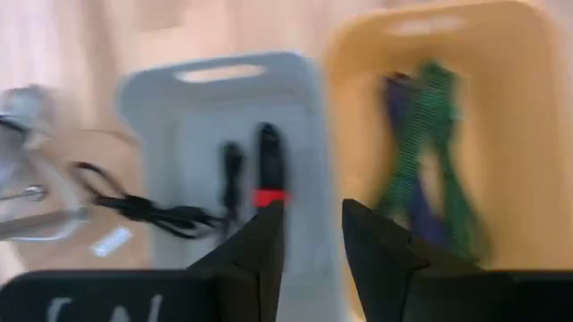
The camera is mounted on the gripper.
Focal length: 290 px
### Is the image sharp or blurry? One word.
Blurry

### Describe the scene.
A grey tray and a yellow-orange bin sit side by side on a wooden surface. A bundled black cable hangs over the tray's left edge, with a black object with a red band also in the tray, and green and purple strands lie in the bin. Two dark gripper fingers reach in from the bottom.

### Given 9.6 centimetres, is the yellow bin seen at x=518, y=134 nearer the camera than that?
no

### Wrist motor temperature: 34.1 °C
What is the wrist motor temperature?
The wrist motor temperature is 34.1 °C.

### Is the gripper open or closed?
Open, with a gap

